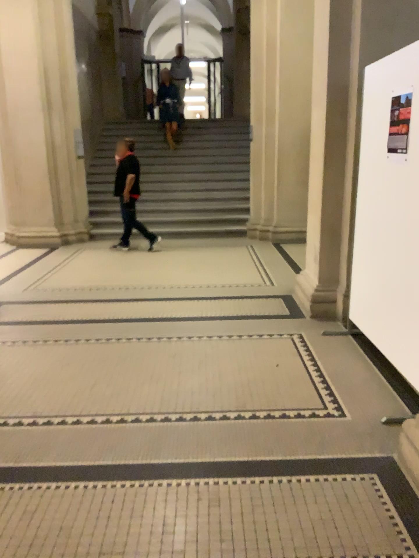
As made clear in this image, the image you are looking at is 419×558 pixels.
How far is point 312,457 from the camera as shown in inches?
86.1

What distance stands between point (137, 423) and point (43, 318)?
199 centimetres

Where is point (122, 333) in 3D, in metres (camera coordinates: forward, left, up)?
(3.79, 0.70, -0.49)

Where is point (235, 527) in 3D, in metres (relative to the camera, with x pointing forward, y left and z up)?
(1.79, -0.10, -0.98)

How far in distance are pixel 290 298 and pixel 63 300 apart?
7.25ft

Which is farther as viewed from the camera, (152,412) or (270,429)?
(152,412)

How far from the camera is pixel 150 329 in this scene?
388 centimetres

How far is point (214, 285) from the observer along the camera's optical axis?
16.2 ft

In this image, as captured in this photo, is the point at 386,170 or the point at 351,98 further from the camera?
the point at 351,98

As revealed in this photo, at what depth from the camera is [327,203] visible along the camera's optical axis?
3908 mm

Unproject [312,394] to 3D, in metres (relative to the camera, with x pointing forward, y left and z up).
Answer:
(2.75, -0.61, -0.72)

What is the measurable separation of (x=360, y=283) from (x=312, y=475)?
1.60 m

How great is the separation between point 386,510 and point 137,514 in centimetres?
99

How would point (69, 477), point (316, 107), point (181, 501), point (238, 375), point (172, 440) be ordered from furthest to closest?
point (316, 107)
point (238, 375)
point (172, 440)
point (69, 477)
point (181, 501)

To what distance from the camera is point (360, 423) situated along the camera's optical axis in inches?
96.5

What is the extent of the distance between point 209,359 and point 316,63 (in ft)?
8.11

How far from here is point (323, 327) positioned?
3799 mm

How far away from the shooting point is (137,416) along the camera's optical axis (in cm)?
256

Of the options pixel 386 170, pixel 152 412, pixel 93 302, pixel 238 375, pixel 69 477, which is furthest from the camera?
pixel 93 302

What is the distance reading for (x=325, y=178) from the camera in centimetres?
388

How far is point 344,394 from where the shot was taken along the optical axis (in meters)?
2.73

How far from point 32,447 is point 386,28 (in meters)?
3.58

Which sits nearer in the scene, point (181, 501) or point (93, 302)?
point (181, 501)
